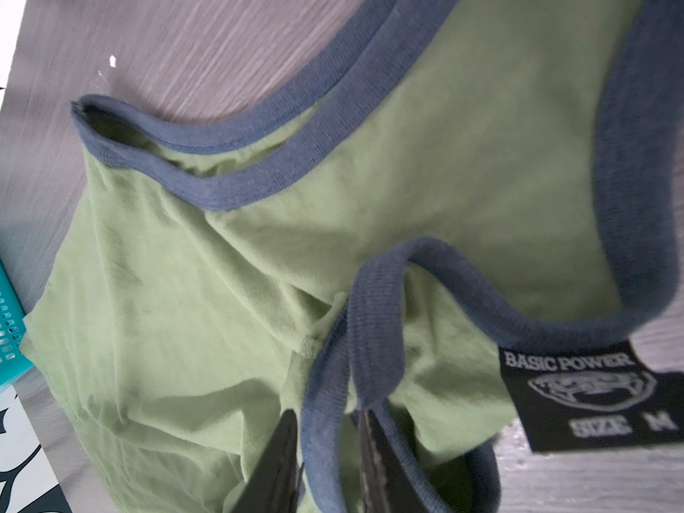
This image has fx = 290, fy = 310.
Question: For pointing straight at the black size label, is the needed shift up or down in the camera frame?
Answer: Up.

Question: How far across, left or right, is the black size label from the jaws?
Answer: 2.9 in to the right.

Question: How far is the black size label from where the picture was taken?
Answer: 3.0 in.

